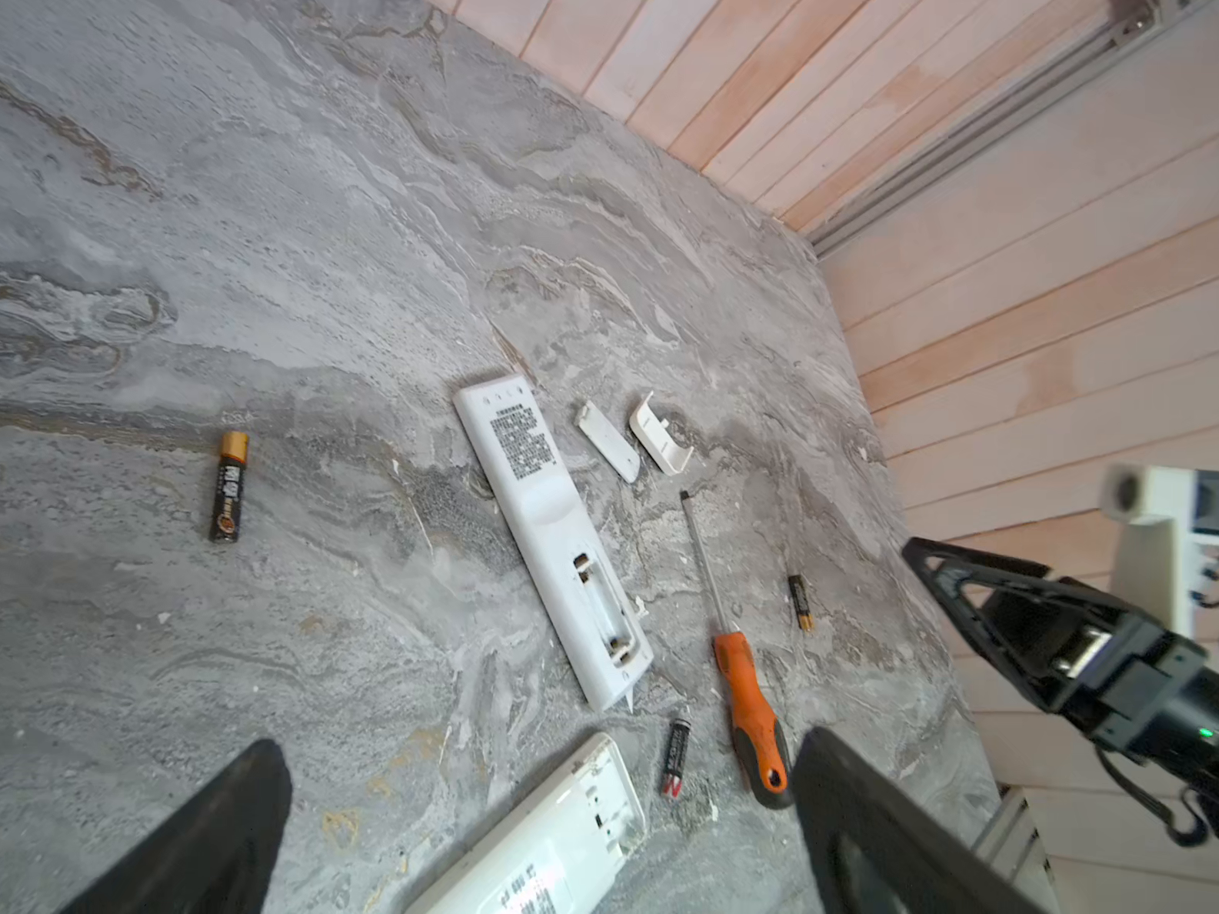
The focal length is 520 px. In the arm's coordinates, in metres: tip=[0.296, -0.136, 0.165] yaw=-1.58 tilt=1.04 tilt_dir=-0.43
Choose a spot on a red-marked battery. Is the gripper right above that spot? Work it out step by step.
Red-marked battery: at (674, 756)
Where the gripper would land: (316, 749)
Offset right in the picture ≈ 0.205 m
Offset up in the picture ≈ -0.009 m
Picture right, in the arm's axes = (cos(yaw), sin(yaw)) = (cos(-1.58), sin(-1.58)) = (-0.009, -1.000)
Picture up, in the arm's axes = (-sin(yaw), cos(yaw)) = (1.000, -0.009)
Move = offset right × picture right + offset up × picture up = 0.205 × (-0.009, -1.000) + (-0.009) × (1.000, -0.009) = (-0.011, -0.205) m
Goal = tip + move = (0.296, -0.136) + (-0.011, -0.205) = (0.285, -0.341) m
Distance to move = √((-0.011)² + (-0.205)²) = 0.205 m
Lined up (within 0.02 m)? 0.205 ≥ 0.02, so no
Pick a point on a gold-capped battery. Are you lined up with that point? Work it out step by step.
Gold-capped battery: at (230, 488)
Where the gripper would land: (316, 749)
Offset right in the picture ≈ -0.051 m
Offset up in the picture ≈ 0.090 m
Picture right, in the arm's axes = (cos(yaw), sin(yaw)) = (cos(-1.58), sin(-1.58)) = (-0.009, -1.000)
Picture up, in the arm's axes = (-sin(yaw), cos(yaw)) = (1.000, -0.009)
Move = offset right × picture right + offset up × picture up = -0.051 × (-0.009, -1.000) + 0.090 × (1.000, -0.009) = (0.090, 0.050) m
Goal = tip + move = (0.296, -0.136) + (0.090, 0.050) = (0.386, -0.086) m
Distance to move = √(0.090² + 0.050²) = 0.103 m
Lined up (within 0.02 m)? 0.103 ≥ 0.02, so no
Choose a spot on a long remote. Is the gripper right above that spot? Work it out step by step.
Long remote: at (538, 511)
Where the gripper would land: (316, 749)
Offset right in the picture ≈ 0.094 m
Offset up in the picture ≈ 0.108 m
Picture right, in the arm's axes = (cos(yaw), sin(yaw)) = (cos(-1.58), sin(-1.58)) = (-0.009, -1.000)
Picture up, in the arm's axes = (-sin(yaw), cos(yaw)) = (1.000, -0.009)
Move = offset right × picture right + offset up × picture up = 0.094 × (-0.009, -1.000) + 0.108 × (1.000, -0.009) = (0.107, -0.095) m
Goal = tip + move = (0.296, -0.136) + (0.107, -0.095) = (0.403, -0.231) m
Distance to move = √(0.107² + (-0.095)²) = 0.143 m
Lined up (within 0.02 m)? 0.143 ≥ 0.02, so no
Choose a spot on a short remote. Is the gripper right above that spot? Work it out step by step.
Short remote: at (558, 837)
Where the gripper would land: (316, 749)
Offset right in the picture ≈ 0.109 m
Offset up in the picture ≈ -0.036 m
Picture right, in the arm's axes = (cos(yaw), sin(yaw)) = (cos(-1.58), sin(-1.58)) = (-0.009, -1.000)
Picture up, in the arm's axes = (-sin(yaw), cos(yaw)) = (1.000, -0.009)
Move = offset right × picture right + offset up × picture up = 0.109 × (-0.009, -1.000) + (-0.036) × (1.000, -0.009) = (-0.037, -0.109) m
Goal = tip + move = (0.296, -0.136) + (-0.037, -0.109) = (0.259, -0.245) m
Distance to move = √((-0.037)² + (-0.109)²) = 0.115 m
Lined up (within 0.02 m)? 0.115 ≥ 0.02, so no
